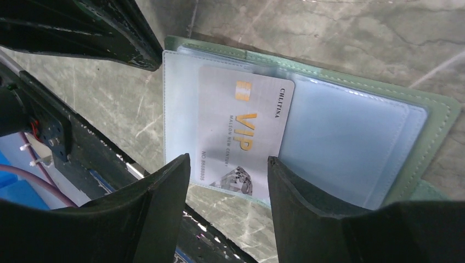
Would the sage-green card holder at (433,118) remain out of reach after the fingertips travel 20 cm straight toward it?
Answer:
No.
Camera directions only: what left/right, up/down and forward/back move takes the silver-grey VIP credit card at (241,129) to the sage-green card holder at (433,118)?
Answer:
Right by 8.6 cm, up by 0.5 cm, back by 4.4 cm.
